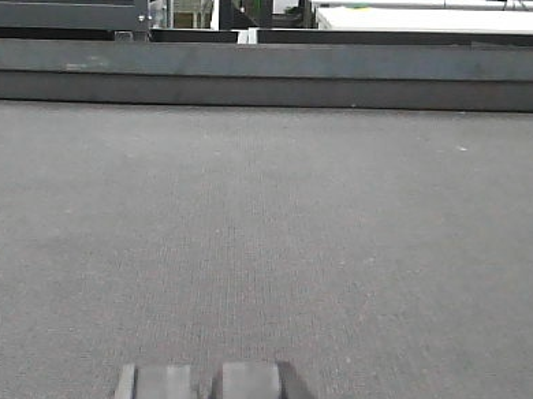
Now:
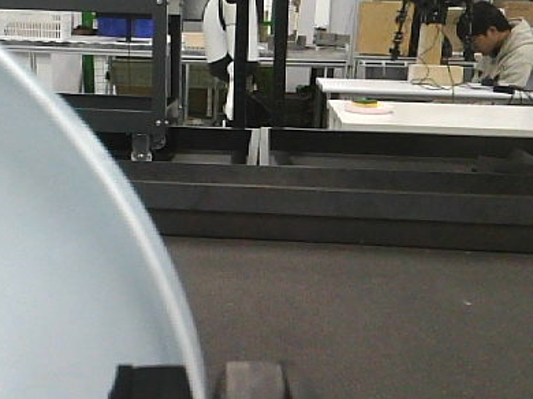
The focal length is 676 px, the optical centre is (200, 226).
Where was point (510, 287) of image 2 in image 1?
[506, 136]
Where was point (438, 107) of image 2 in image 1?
[430, 11]
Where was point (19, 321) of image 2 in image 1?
out of view
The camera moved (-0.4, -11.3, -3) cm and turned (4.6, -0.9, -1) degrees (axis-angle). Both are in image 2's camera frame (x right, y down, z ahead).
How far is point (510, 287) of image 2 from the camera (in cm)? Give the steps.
Same point in image 1: (506, 136)
Lens distortion: small
Without the rotation = (506, 136) rotated by (-4.6, 0.9, 1) degrees = (518, 196)
Disparity in y = 196 − 287 = -91 px
Pixels from centre = 196 − 226 = -30 px
Depth = (focal length × move down − pixels from centre × move ahead) / disparity = (676 × (-11.3) − (-30) × (-3)) / (-91) = (-7638.8 − 90) / (-91) = -7728.8 / (-91) = 84.9 cm
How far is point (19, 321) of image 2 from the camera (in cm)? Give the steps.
Same point in image 1: out of view, so can't triangulate
Depth by eye ≈ 14.2 cm
